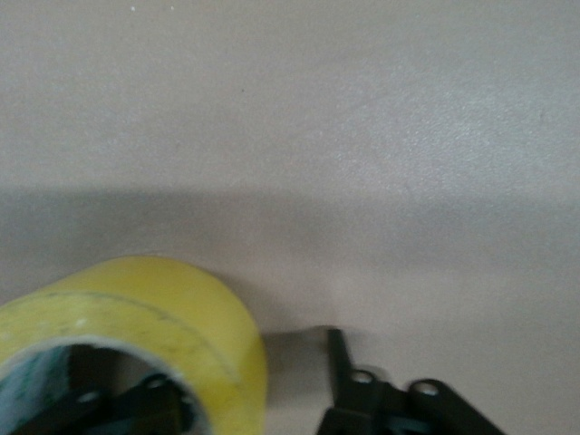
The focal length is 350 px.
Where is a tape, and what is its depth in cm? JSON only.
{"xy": [154, 308], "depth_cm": 10.6}
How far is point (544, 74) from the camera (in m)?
0.146
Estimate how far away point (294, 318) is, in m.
0.158
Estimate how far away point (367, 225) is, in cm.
15.3
